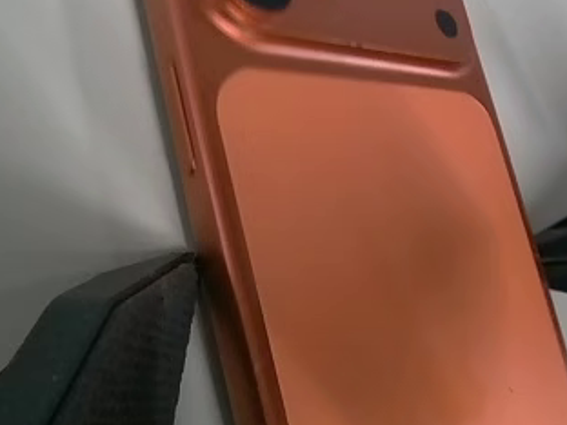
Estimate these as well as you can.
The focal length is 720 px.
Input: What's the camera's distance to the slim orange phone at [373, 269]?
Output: 10.8 centimeters.
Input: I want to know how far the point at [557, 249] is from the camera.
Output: 14.2 centimeters.
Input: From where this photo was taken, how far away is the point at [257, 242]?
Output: 9.8 centimeters.
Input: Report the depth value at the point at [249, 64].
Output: 10.7 centimeters.
